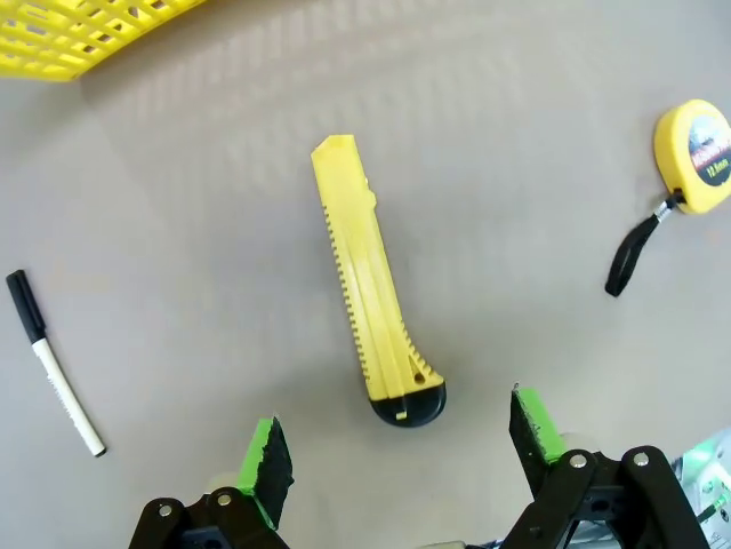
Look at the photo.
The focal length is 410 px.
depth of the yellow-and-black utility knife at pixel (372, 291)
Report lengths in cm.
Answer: 18.9 centimetres from the camera.
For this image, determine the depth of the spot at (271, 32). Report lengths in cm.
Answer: It's 18.4 centimetres away.
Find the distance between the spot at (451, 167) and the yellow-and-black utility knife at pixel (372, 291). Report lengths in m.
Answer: About 0.070 metres.
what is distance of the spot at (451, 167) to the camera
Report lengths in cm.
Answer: 19.0 centimetres, roughly.
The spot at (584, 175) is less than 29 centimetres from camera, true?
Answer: yes
